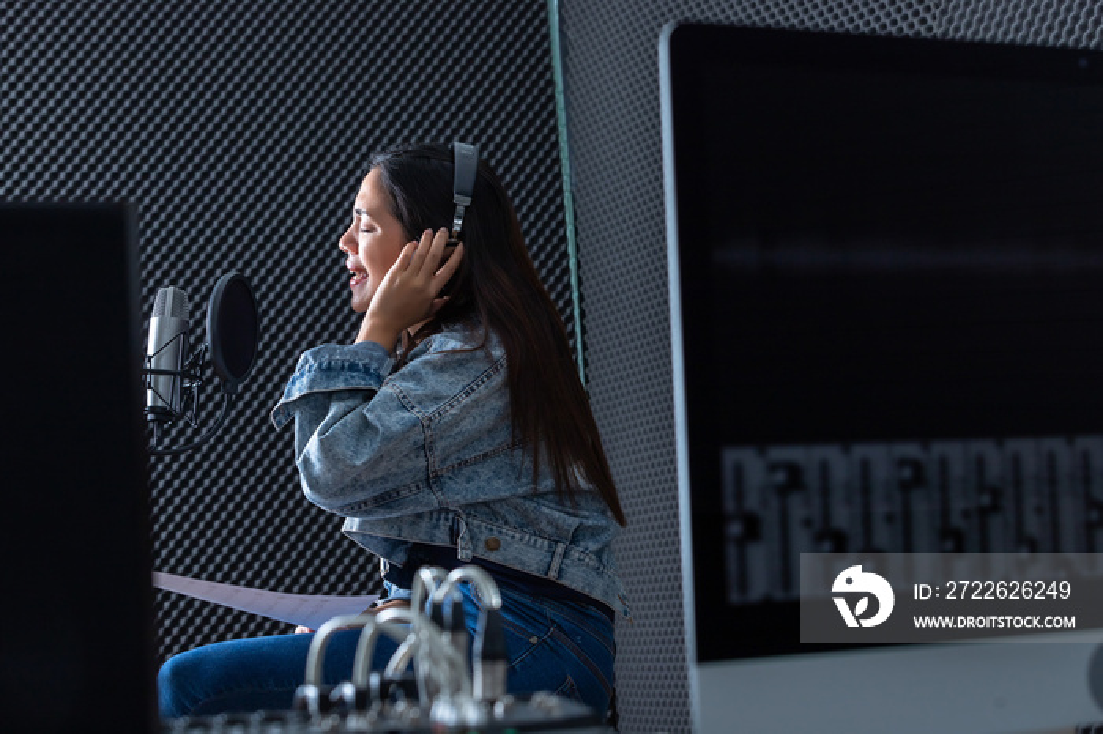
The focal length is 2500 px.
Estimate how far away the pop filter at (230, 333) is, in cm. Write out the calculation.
Edges: (233, 273), (233, 393)
True size across the view ~ 12.3 cm
Size in the image = 393 - 273 = 120 px
Distance = focal length * true size / size in the image = 2500 * 12.3 / 120 = 256.2 cm
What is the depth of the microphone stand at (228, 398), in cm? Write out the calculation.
Edges: (209, 345), (149, 455)
True size across the view ~ 13.1 cm
Size in the image = sqrt((209 - 149)**2 + (455 - 345)**2) = 125 px
Distance = focal length * true size / size in the image = 2500 * 13.1 / 125 = 262.0 cm
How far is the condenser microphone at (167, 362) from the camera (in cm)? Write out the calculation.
Edges: (173, 285), (161, 422)
True size across the view ~ 14.3 cm
Size in the image = sqrt((173 - 161)**2 + (422 - 285)**2) = 138 px
Distance = focal length * true size / size in the image = 2500 * 14.3 / 138 = 259.1 cm
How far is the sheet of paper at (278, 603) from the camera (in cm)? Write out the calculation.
Edges: (153, 584), (368, 608)
True size across the view ~ 23.8 cm
Size in the image = sqrt((368 - 153)**2 + (608 - 584)**2) = 216 px
Distance = focal length * true size / size in the image = 2500 * 23.8 / 216 = 275.5 cm
